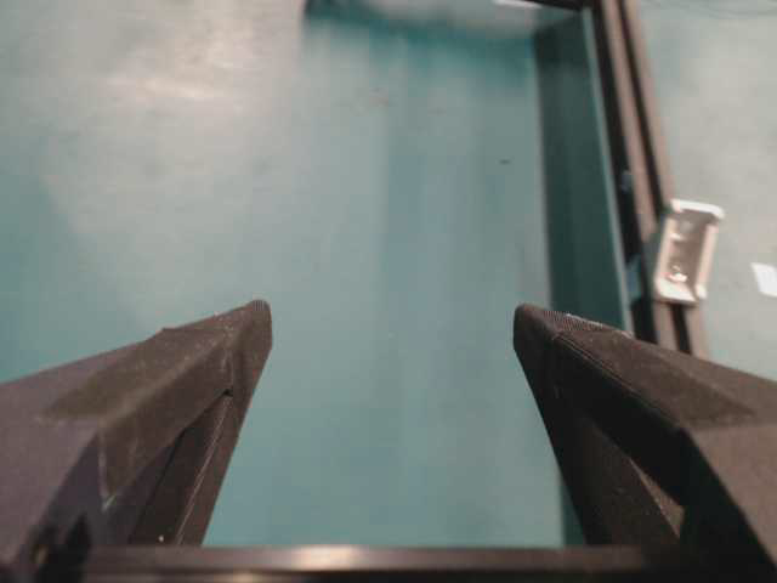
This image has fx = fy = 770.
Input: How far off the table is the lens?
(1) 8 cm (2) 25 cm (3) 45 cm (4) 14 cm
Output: 2
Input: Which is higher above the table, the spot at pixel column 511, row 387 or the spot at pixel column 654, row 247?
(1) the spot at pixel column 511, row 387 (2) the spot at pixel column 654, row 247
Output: 2
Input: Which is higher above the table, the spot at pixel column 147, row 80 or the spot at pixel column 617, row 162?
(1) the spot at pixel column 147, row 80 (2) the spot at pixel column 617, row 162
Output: 2
